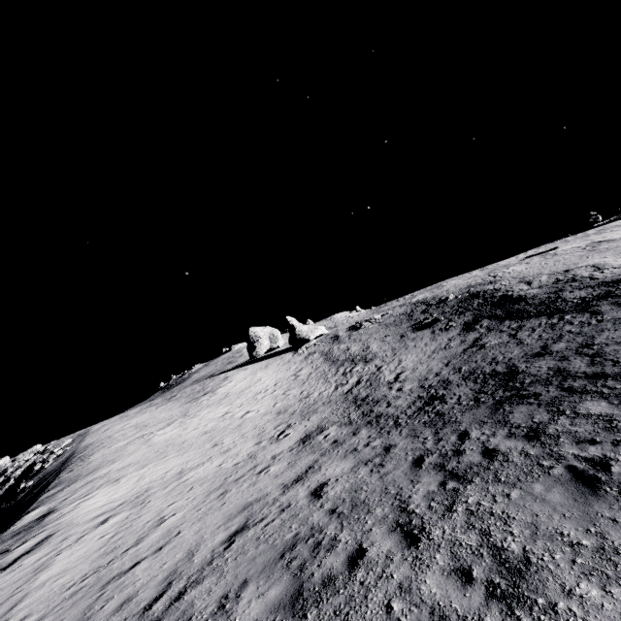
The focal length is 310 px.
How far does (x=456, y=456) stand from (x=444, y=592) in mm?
4428

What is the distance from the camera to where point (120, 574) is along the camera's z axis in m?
8.72

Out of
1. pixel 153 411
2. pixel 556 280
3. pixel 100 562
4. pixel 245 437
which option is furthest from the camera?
pixel 153 411

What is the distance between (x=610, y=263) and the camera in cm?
2672

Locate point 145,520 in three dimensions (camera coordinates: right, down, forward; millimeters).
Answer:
(-6644, 8436, 12469)

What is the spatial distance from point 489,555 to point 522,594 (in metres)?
0.78

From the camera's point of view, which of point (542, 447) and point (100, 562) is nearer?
point (542, 447)

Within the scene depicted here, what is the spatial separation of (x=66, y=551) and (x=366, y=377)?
2208 centimetres

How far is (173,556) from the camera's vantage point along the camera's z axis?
8656 mm

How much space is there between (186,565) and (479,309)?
109ft

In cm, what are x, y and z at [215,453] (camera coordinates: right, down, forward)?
(-626, 946, 2053)

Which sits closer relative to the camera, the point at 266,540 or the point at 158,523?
the point at 266,540

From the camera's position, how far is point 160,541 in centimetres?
1002

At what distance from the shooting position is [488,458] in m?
7.28

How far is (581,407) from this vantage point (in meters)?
7.89

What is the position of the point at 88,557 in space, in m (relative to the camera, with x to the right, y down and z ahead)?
(-7.57, 8.43, 10.60)

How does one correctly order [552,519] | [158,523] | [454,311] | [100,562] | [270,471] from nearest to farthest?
[552,519] < [100,562] < [158,523] < [270,471] < [454,311]

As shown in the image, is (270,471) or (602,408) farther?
(270,471)

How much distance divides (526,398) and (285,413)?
1954cm

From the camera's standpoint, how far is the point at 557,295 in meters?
24.6

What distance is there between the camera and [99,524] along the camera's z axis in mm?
13578

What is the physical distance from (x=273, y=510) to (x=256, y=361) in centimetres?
4906

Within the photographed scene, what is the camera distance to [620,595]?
325cm
